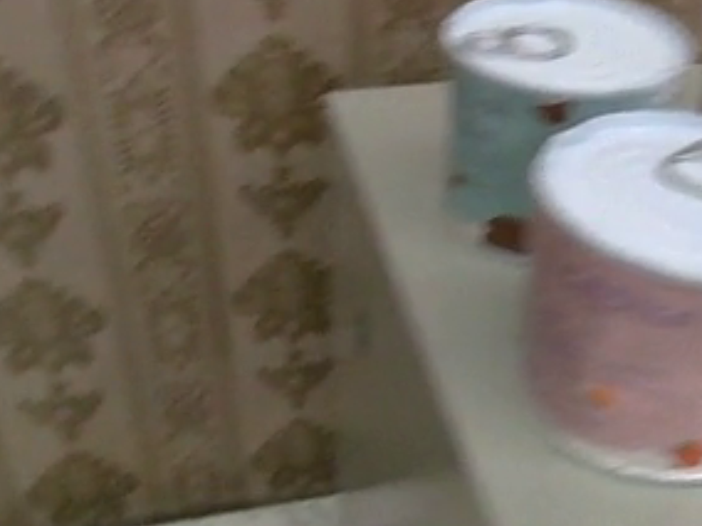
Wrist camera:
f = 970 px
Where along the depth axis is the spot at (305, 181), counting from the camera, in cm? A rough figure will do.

55 cm.

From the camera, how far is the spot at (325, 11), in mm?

496 mm.

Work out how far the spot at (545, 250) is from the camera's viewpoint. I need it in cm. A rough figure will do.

22 cm.

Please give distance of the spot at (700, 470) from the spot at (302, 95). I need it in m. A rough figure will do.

0.35 m.

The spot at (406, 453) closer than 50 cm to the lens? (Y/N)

Y.

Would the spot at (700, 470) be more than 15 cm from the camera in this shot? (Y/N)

Y.

